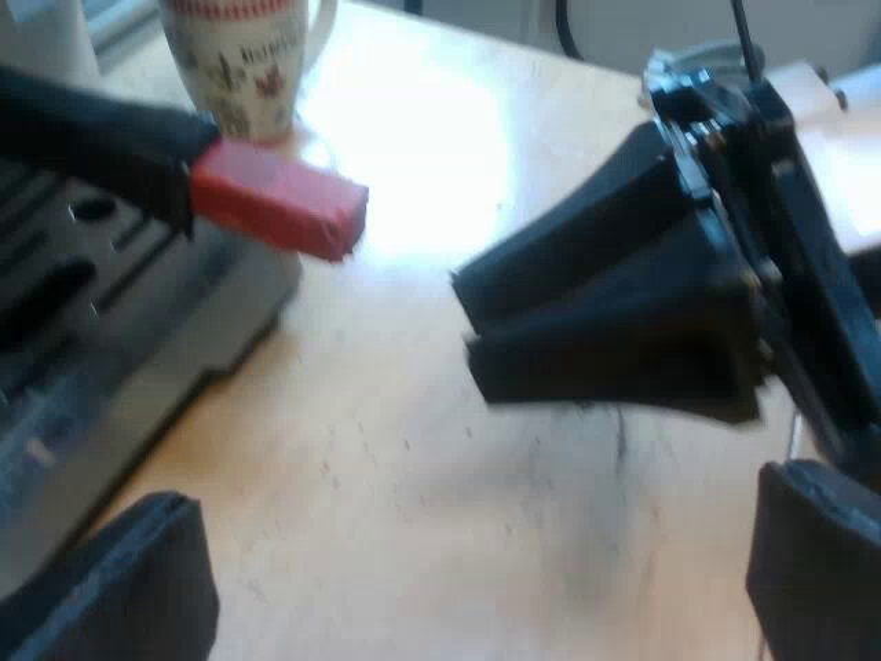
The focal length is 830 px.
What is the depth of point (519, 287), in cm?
24.4
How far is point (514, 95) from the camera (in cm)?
57.3
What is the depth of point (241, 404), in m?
0.37
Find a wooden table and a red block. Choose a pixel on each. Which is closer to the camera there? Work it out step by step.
Wooden table: at (413, 455), depth ≈ 36.1 cm
Red block: at (277, 205), depth ≈ 22.7 cm
Comparison: 22.7 < 36.1
Closer to the camera: red block
